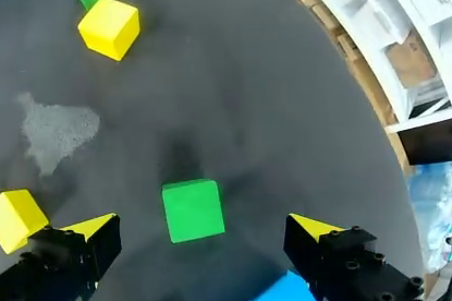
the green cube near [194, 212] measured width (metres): 0.030
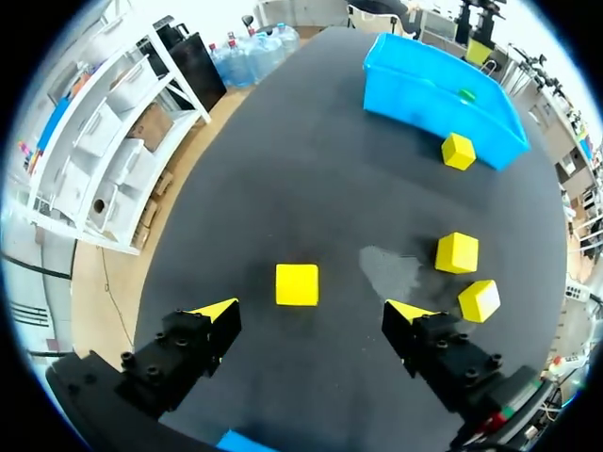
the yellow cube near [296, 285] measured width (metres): 0.032
